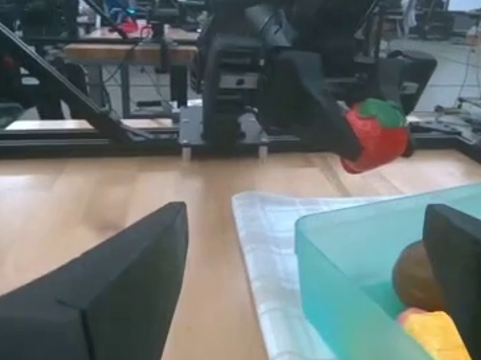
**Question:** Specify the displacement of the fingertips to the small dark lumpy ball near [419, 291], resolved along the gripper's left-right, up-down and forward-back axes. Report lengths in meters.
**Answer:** 0.095 metres to the right, 0.126 metres down, 0.133 metres forward

